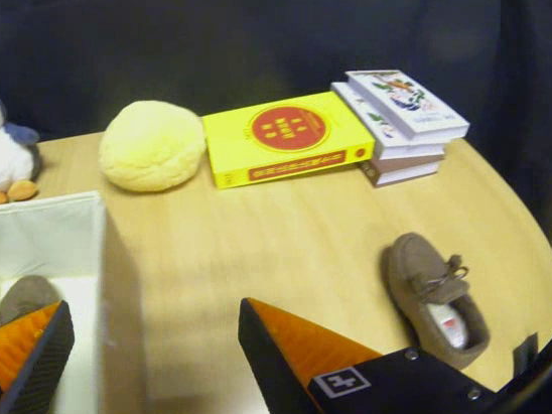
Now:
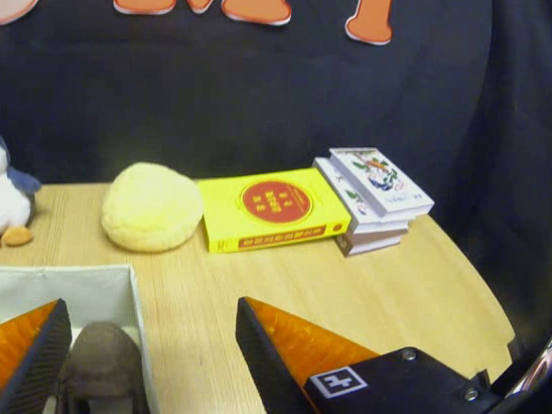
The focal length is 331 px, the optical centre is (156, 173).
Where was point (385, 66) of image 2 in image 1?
out of view
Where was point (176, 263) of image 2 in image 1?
[182, 202]
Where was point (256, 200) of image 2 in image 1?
[266, 128]
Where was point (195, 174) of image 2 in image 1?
[204, 109]
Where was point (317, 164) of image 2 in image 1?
[334, 88]
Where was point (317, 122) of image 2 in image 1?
[329, 47]
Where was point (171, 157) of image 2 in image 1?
[178, 95]
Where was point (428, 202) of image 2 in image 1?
[462, 124]
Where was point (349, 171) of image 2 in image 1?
[369, 93]
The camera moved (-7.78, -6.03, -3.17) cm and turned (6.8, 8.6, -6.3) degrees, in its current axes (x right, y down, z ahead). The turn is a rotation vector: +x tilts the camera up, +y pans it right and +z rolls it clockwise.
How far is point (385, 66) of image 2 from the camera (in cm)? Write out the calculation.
Same point in image 1: out of view, so can't triangulate
Depth ~ 67.5 cm
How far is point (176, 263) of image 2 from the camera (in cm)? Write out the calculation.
Same point in image 1: (182, 202)
Lens distortion: too large to triangulate
Depth ~ 53.3 cm
